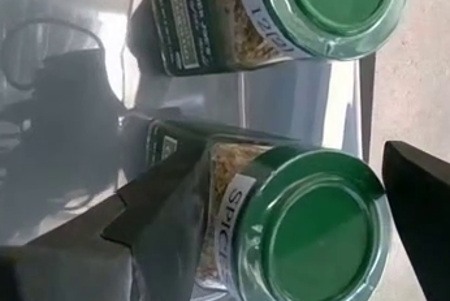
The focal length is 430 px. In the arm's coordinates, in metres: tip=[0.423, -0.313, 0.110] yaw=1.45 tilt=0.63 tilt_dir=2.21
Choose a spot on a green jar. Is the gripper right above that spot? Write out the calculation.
Green jar: at (288, 227)
Spot straight below the gripper: (302, 161)
Error right in the picture ≈ -0.014 m
Error up in the picture ≈ -0.012 m
Picture right, in the arm's axes = (cos(yaw), sin(yaw)) = (cos(1.45), sin(1.45)) = (0.121, 0.993)
Picture up, in the arm's axes = (-sin(yaw), cos(yaw)) = (-0.993, 0.121)
Move = error right × picture right + error up × picture up = -0.014 × (0.121, 0.993) + (-0.012) × (-0.993, 0.121) = (0.010, -0.015) m
Goal = tip + move = (0.423, -0.313) + (0.010, -0.015) = (0.433, -0.328) m
Length of the move = √(0.010² + (-0.015)²) = 0.018 m
Lined up (within 0.02 m)? 0.018 < 0.02, so yes
